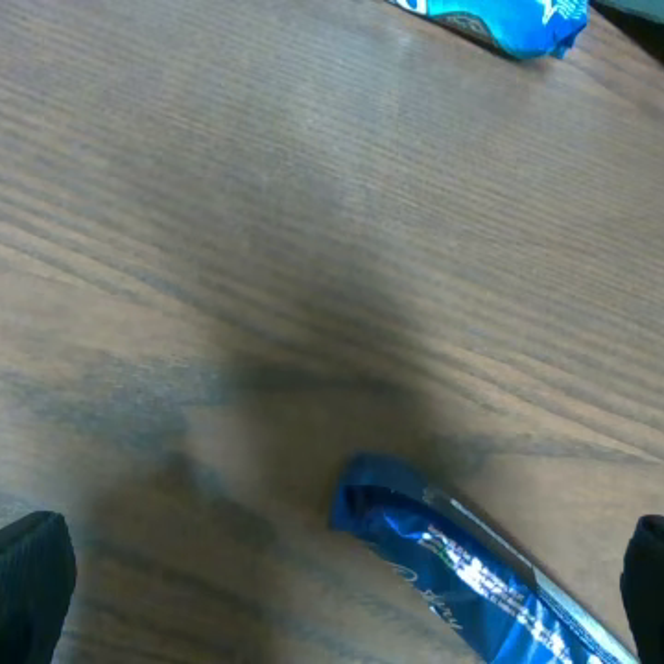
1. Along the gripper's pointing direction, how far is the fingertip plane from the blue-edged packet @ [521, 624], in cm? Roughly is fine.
~5 cm.
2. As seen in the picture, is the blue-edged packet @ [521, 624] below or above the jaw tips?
Below.
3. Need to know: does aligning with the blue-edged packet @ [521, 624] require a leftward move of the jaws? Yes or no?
No.
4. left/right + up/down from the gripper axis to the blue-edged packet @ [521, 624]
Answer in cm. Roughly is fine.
Right by 5 cm, then down by 9 cm.
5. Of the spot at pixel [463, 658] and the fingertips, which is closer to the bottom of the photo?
The spot at pixel [463, 658].
